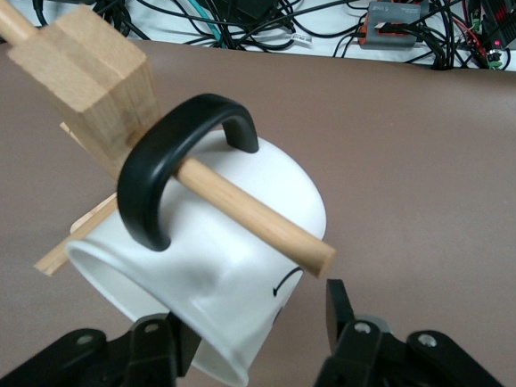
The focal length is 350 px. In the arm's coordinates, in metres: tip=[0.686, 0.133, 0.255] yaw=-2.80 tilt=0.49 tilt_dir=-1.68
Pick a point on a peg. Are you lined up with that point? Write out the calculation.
Peg: pixel (249, 218)
Where the gripper would land: (266, 307)
Gap right in the image ~ -0.017 m
Gap up in the image ~ 0.027 m
Image right, in the arm's axes = (cos(yaw), sin(yaw)) = (cos(-2.80), sin(-2.80)) = (-0.942, -0.335)
Image up, in the arm's axes = (-sin(yaw), cos(yaw)) = (0.335, -0.942)
Move = gap right * image right + gap up * image up = -0.017 * (-0.942, -0.335) + 0.027 * (0.335, -0.942) = (0.025, -0.020) m
New position = tip + move = (0.686, 0.133) + (0.025, -0.020) = (0.711, 0.113) m
Length of the move = sqrt(0.025**2 + (-0.020)**2) = 0.032 m
Lined up (within 0.02 m)? 0.032 >= 0.02, so no
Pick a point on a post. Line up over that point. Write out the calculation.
Post: pixel (93, 75)
Where the gripper would land: (266, 307)
Gap right in the image ~ -0.062 m
Gap up in the image ~ 0.062 m
Image right, in the arm's axes = (cos(yaw), sin(yaw)) = (cos(-2.80), sin(-2.80)) = (-0.942, -0.335)
Image up, in the arm's axes = (-sin(yaw), cos(yaw)) = (0.335, -0.942)
Move = gap right * image right + gap up * image up = -0.062 * (-0.942, -0.335) + 0.062 * (0.335, -0.942) = (0.079, -0.038) m
New position = tip + move = (0.686, 0.133) + (0.079, -0.038) = (0.765, 0.095) m
Length of the move = sqrt(0.079**2 + (-0.038)**2) = 0.088 m
Lined up before moving (within 0.02 m)? 0.088 >= 0.02, so no
